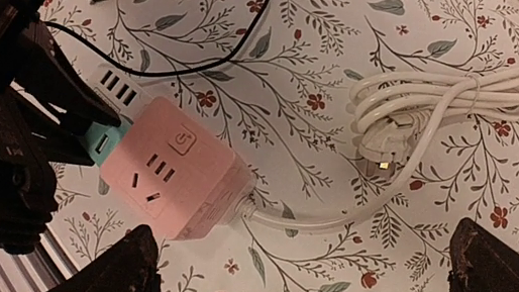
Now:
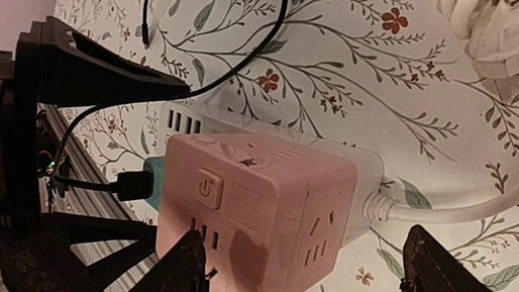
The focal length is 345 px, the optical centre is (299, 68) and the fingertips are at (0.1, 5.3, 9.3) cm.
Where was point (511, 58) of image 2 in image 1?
[386, 153]
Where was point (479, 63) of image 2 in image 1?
[366, 148]
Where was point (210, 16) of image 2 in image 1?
[174, 25]
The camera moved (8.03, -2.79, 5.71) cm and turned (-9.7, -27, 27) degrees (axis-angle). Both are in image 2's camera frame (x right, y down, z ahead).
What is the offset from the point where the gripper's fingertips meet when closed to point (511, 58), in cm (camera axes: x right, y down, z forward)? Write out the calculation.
In image 1: (386, 153)
Lens distortion: too large to triangulate
Depth by eye: about 11.2 cm
Right of the camera: about 7.9 cm
Down from the camera: about -0.4 cm
Offset = (right, down, depth) - fingertips = (7.9, -0.4, 11.2) - (0.1, 5.3, 9.3) = (7.8, -5.7, 1.9) cm
Is that point where the fingertips would close? no
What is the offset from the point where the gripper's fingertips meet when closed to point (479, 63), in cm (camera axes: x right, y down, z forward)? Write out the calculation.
In image 1: (366, 148)
Lens distortion: too large to triangulate
Depth by eye: about 12.4 cm
Right of the camera: about 7.1 cm
Down from the camera: about -0.2 cm
Offset = (right, down, depth) - fingertips = (7.1, -0.2, 12.4) - (0.1, 5.3, 9.3) = (7.0, -5.5, 3.1) cm
Is that point where the fingertips would close? no
